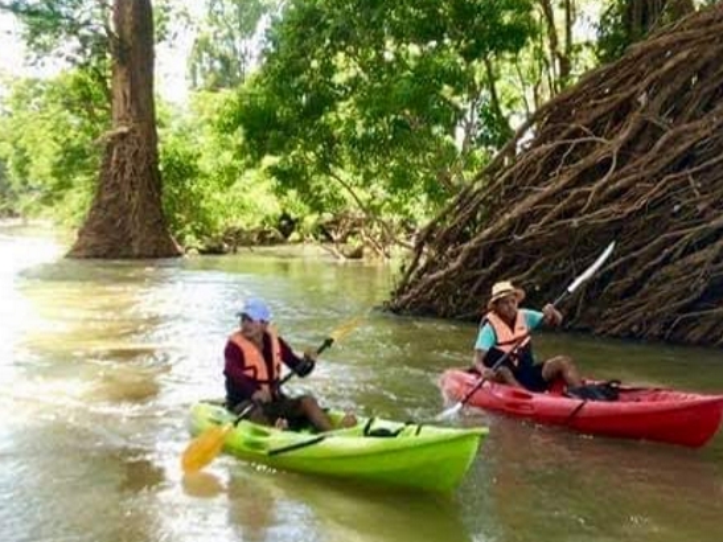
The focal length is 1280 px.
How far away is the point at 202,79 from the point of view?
52.3 metres

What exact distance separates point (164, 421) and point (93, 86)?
66.1 ft

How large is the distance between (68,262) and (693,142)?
1487cm

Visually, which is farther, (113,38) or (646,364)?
(113,38)

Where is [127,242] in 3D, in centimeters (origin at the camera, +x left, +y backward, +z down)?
(463, -2519, -56)

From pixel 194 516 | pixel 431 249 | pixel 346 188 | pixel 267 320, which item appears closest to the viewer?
pixel 194 516

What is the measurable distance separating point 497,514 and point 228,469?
177 cm

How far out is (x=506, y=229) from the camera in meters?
14.4

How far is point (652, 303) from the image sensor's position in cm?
1346

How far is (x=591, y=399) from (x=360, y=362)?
378 cm

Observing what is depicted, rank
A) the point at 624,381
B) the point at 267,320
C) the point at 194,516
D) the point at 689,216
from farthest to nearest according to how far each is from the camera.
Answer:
the point at 689,216
the point at 624,381
the point at 267,320
the point at 194,516

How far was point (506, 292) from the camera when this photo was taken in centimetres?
940

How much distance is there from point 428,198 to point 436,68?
3.29 metres

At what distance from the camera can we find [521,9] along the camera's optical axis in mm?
17809

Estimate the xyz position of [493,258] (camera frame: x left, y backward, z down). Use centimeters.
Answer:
(-152, -1473, -14)

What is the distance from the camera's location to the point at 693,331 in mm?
13298

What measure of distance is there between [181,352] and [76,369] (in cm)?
151

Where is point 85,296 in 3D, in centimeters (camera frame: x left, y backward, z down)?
(391, -1800, 36)

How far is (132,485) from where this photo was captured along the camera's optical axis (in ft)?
23.4

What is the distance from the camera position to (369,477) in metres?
6.98

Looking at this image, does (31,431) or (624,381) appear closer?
(31,431)

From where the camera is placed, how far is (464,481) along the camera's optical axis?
23.8 ft

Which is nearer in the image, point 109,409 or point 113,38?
point 109,409
